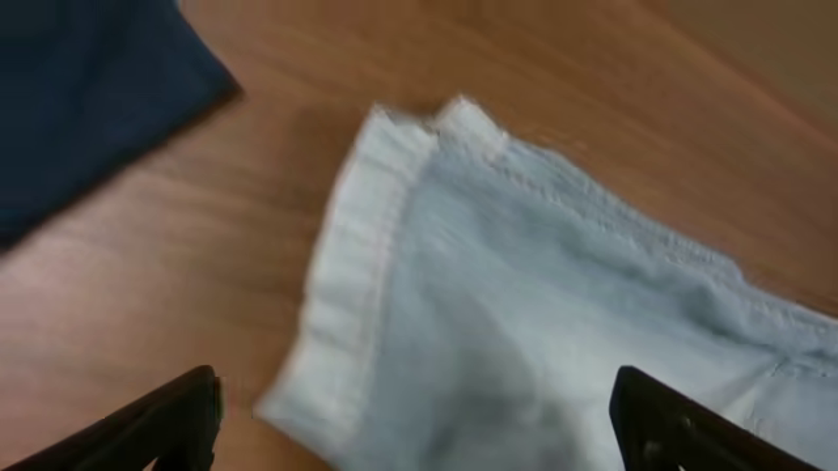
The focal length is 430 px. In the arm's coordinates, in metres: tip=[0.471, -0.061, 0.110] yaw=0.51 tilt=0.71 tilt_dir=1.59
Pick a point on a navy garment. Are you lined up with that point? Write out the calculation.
Navy garment: at (111, 73)
Spot straight below the gripper: (323, 341)
Gap right in the image ≈ -0.095 m
Gap up in the image ≈ 0.111 m
Image right, in the arm's axes = (cos(yaw), sin(yaw)) = (cos(0.51), sin(0.51)) = (0.873, 0.488)
Image up, in the arm's axes = (-sin(yaw), cos(yaw)) = (-0.488, 0.873)
Move = gap right × image right + gap up × image up = -0.095 × (0.873, 0.488) + 0.111 × (-0.488, 0.873) = (-0.137, 0.051) m
Target = tip + move = (0.471, -0.061) + (-0.137, 0.051) = (0.334, -0.010) m
Distance to move = √((-0.137)² + 0.051²) = 0.146 m
Lined up (within 0.02 m)? 0.146 ≥ 0.02, so no
